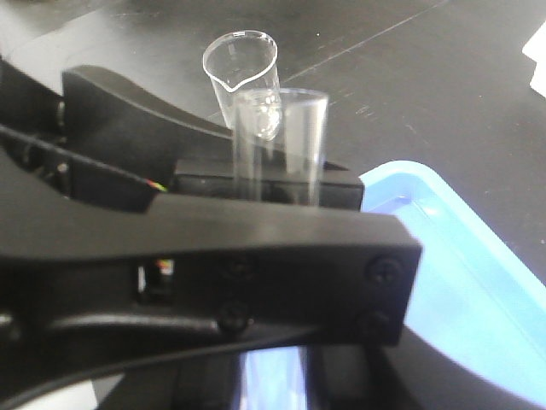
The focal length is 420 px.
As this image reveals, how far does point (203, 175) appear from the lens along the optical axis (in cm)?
9.6

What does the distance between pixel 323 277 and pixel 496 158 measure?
43.5cm

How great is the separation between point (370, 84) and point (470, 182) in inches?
6.92

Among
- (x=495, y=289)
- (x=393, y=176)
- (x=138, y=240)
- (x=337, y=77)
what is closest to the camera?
(x=138, y=240)

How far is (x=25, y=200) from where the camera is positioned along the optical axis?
0.068 metres

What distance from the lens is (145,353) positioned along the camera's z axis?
0.221 ft

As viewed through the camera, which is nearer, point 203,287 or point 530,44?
point 203,287

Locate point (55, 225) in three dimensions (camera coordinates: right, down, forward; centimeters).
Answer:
(-3.3, 0.5, 6.4)

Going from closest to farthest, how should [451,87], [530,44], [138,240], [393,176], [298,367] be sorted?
1. [138,240]
2. [298,367]
3. [393,176]
4. [530,44]
5. [451,87]

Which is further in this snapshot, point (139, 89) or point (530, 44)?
point (530, 44)

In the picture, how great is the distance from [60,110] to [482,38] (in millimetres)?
558

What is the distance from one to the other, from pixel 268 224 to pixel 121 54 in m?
0.627

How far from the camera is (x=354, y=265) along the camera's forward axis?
6.7cm

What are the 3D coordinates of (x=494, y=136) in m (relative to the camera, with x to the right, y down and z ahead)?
(0.236, -0.059, 0.455)

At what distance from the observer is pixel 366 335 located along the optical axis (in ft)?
0.239

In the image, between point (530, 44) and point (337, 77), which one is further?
point (337, 77)

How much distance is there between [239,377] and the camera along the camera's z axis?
0.091m

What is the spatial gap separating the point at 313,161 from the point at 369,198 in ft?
1.088

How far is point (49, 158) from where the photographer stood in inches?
4.29

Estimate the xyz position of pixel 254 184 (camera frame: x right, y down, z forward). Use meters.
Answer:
(-0.004, -0.002, 0.093)

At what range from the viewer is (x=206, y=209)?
7.3cm

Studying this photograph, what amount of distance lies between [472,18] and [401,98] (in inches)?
6.99

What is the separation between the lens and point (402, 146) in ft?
1.522
